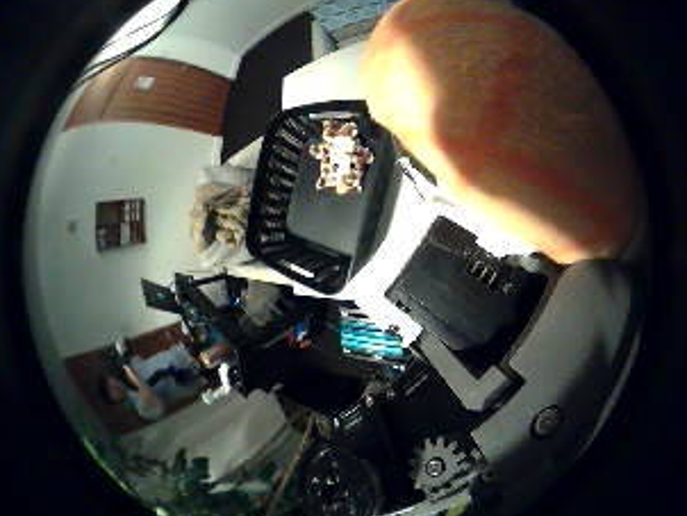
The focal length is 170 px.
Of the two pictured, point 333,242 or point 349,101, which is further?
point 333,242

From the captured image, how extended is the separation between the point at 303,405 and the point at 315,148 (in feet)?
5.031

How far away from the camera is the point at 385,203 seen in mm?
369

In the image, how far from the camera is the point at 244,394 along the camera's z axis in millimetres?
711

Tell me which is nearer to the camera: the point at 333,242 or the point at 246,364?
the point at 333,242

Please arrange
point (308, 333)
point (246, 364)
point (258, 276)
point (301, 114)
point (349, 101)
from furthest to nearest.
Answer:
point (308, 333), point (258, 276), point (246, 364), point (301, 114), point (349, 101)

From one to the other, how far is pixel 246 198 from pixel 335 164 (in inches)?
31.85

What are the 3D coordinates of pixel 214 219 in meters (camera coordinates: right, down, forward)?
(-0.701, -0.210, 0.778)

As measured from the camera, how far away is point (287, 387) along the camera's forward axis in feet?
3.997

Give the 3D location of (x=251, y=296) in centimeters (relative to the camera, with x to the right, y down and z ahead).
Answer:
(-72.4, 30.9, 122.9)

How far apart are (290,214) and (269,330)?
0.630m

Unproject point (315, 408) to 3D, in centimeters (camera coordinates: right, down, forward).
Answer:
(-19.7, 111.1, 99.6)

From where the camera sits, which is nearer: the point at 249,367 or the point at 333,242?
the point at 333,242

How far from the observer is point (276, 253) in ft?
1.396

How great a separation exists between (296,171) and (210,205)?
0.603 m

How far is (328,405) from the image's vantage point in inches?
40.64

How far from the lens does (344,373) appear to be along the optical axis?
1.353m

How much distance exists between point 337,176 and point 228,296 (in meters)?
2.606

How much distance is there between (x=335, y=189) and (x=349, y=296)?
0.277 metres

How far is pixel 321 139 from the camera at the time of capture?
1.321 feet

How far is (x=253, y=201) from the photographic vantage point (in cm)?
36.6

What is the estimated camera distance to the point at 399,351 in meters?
0.444

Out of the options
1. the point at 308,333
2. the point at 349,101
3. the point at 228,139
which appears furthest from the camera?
the point at 228,139
